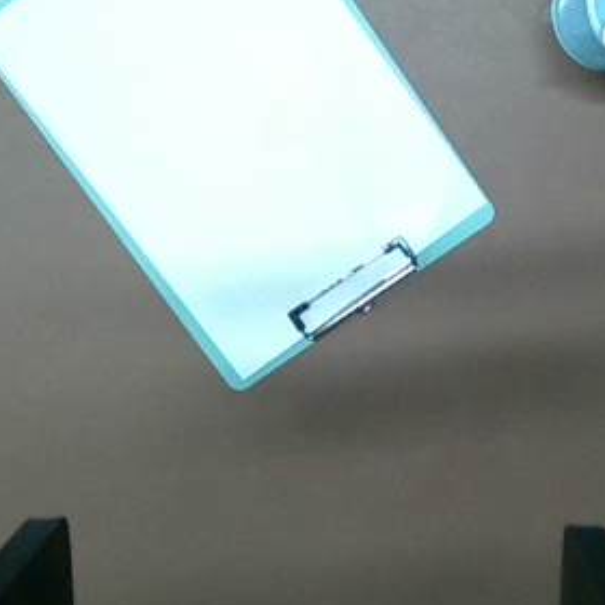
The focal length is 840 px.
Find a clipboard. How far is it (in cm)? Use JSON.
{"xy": [189, 52], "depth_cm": 55.5}
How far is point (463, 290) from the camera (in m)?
0.580
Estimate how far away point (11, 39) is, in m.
0.554
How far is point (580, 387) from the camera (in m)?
0.590
